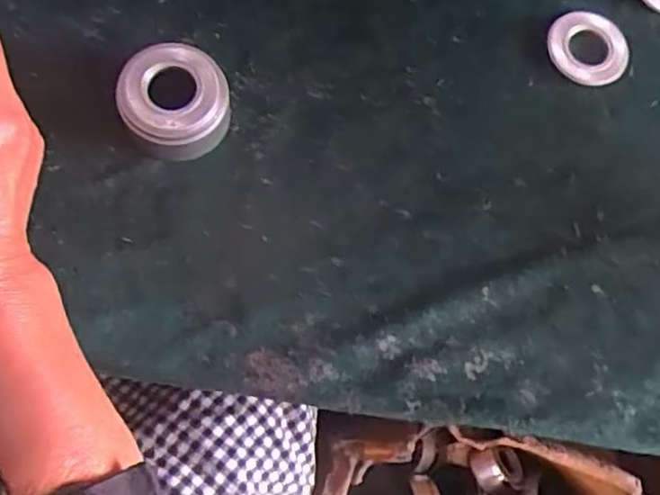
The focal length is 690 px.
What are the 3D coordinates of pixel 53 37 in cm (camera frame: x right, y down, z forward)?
(-18.5, -14.0, 46.3)

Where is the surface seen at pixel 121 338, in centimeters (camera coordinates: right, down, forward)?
(-12.3, 5.4, 40.9)

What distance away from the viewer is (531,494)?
841mm

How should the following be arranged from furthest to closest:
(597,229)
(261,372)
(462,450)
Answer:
(462,450)
(597,229)
(261,372)

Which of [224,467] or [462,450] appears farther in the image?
[462,450]

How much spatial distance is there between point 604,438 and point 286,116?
287 mm

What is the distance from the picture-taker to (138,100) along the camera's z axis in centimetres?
41.7

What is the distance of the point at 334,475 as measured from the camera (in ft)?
2.473

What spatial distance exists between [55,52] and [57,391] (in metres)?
0.250

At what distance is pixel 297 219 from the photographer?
0.445 metres

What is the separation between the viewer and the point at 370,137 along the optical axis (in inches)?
18.26

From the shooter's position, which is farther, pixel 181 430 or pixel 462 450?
pixel 462 450

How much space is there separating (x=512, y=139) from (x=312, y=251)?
0.163 meters

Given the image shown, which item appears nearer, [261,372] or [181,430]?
[261,372]

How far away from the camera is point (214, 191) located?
0.444 m

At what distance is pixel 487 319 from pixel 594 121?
0.167 metres

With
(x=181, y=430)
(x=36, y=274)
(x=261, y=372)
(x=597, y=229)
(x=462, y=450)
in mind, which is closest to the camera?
(x=36, y=274)

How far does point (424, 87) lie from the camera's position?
1.574 feet

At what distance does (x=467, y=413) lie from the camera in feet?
1.377

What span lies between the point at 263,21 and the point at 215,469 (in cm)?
31.7

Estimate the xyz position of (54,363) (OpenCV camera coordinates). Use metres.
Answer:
(-0.128, 0.054, 0.322)

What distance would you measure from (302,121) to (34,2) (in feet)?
0.646

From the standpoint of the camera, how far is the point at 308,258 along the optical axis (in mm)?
437
